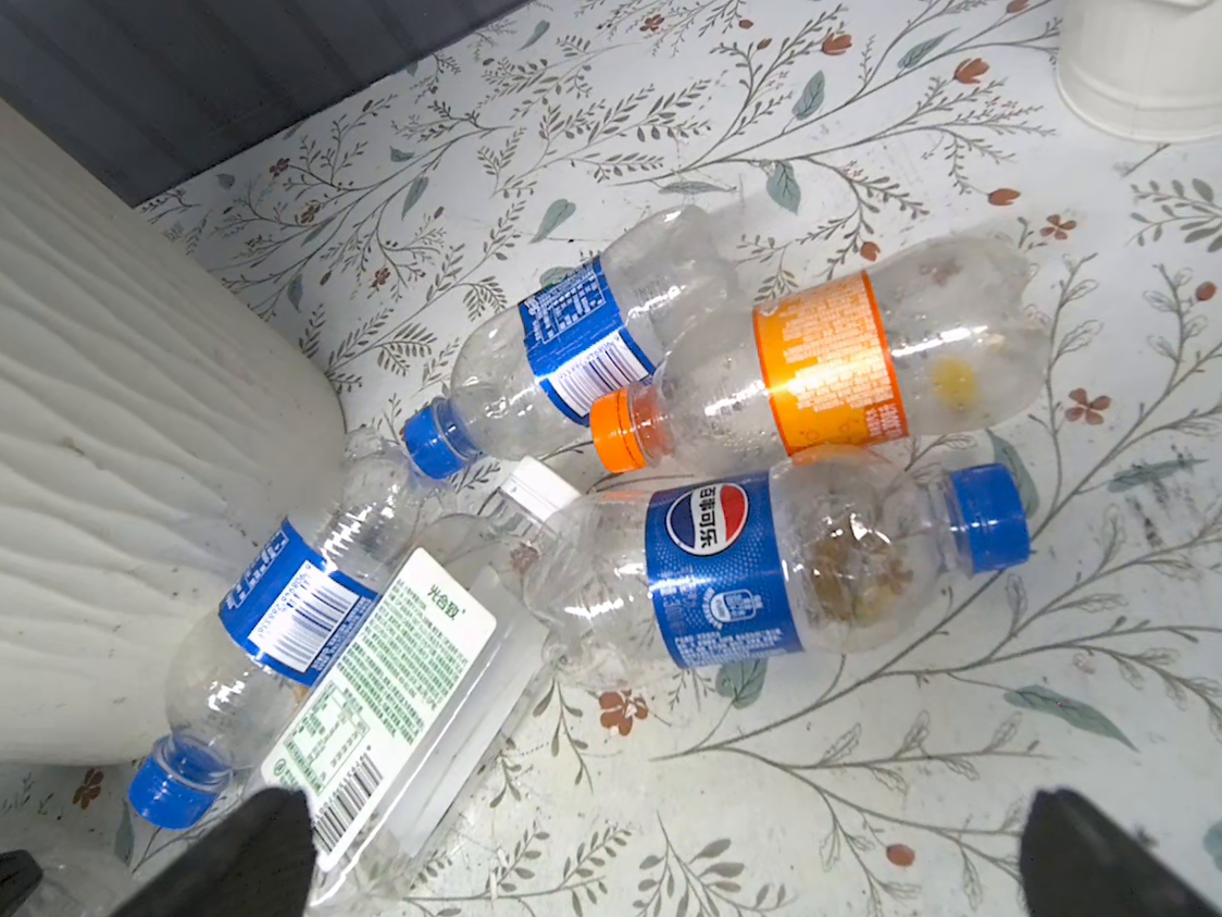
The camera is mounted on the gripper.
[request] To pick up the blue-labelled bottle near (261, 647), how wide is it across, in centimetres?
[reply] roughly 5 cm
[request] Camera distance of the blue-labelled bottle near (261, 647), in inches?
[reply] roughly 11 in
